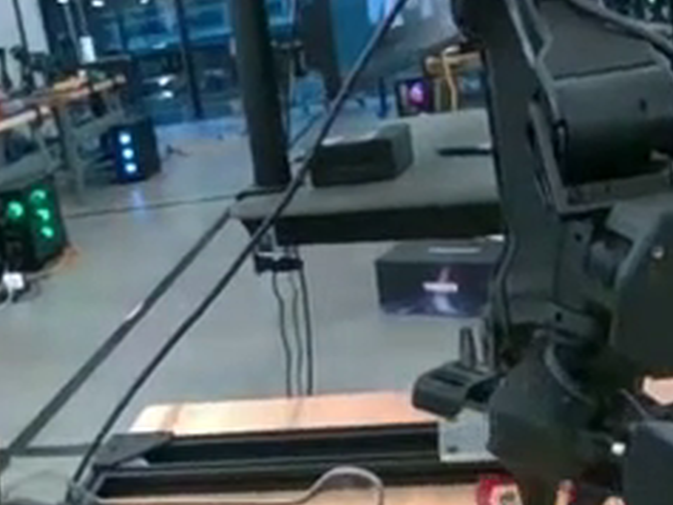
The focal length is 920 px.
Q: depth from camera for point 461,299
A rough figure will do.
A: about 3.5 m
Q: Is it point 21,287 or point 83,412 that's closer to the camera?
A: point 83,412
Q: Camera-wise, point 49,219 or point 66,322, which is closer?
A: point 66,322
